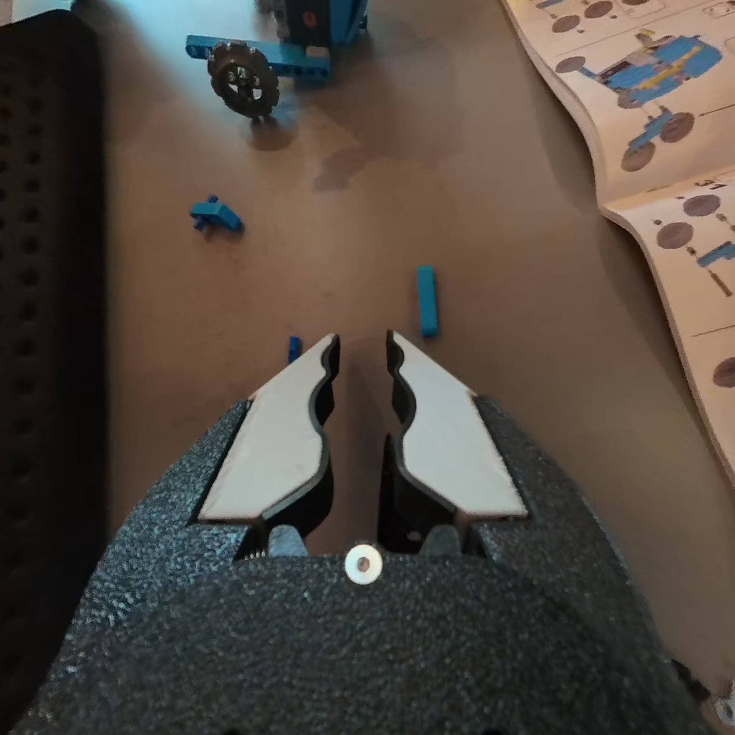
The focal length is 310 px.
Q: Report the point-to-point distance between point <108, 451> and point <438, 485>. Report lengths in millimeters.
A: 199 millimetres
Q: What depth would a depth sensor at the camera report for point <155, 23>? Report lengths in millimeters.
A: 236 millimetres
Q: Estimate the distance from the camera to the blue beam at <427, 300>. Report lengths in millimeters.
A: 164 millimetres
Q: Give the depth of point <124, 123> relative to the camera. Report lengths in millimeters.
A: 222 millimetres
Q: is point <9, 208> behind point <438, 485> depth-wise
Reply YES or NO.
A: YES
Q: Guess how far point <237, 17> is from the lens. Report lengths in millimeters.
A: 227 millimetres
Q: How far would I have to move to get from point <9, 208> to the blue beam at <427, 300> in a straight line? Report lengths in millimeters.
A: 265 millimetres
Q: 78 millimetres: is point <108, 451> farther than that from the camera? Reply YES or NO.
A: YES
